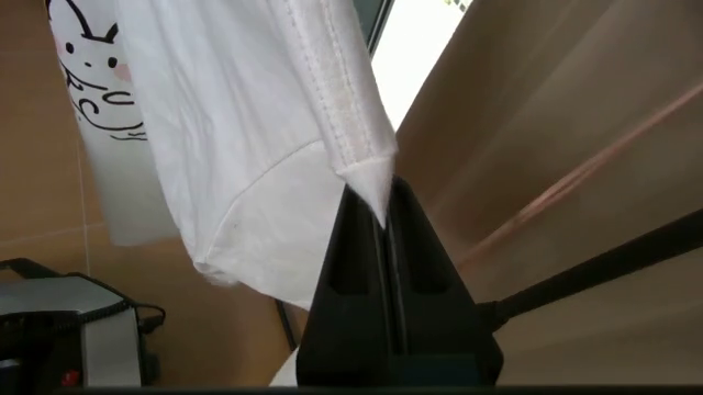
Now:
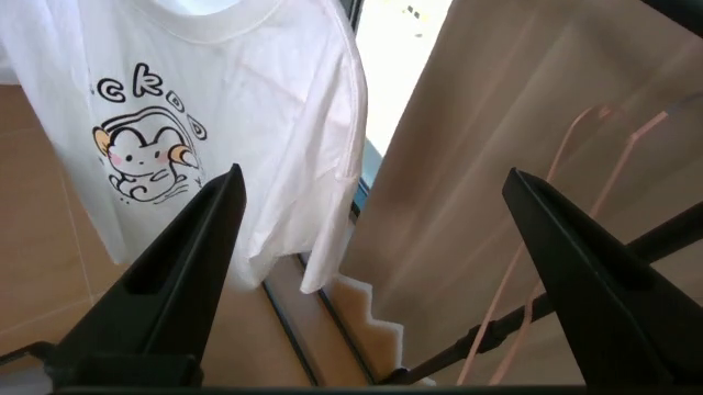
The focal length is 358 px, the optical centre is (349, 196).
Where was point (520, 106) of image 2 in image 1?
[569, 64]
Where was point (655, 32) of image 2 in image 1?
out of view
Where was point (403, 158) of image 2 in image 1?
[425, 122]
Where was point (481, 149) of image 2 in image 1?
[514, 113]
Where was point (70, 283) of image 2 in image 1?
[71, 207]
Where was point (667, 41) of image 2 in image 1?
out of view
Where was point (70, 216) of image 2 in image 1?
[80, 142]
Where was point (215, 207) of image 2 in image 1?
on the gripper
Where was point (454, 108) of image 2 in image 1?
[491, 66]
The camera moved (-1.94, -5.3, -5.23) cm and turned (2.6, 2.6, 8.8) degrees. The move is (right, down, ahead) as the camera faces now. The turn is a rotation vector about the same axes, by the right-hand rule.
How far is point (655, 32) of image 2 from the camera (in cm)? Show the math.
Match in image 1: out of view, so can't triangulate
Depth ≈ 36.6 cm
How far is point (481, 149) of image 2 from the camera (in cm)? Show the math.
Match in image 1: (514, 113)
Lens distortion: small
With the camera's turn undone = (514, 113) rotated by (-2.6, -2.6, -8.8) degrees = (480, 109)
Disparity in y = 109 − 149 = -40 px
Pixels from centre = 109 − 196 = -87 px
Depth = (focal length × move down − pixels from centre × move ahead) / disparity = (358 × (-5.3) − (-87) × (-5.23)) / (-40) = (-1897.4 − 455.01) / (-40) = -2352.41 / (-40) = 58.8 cm
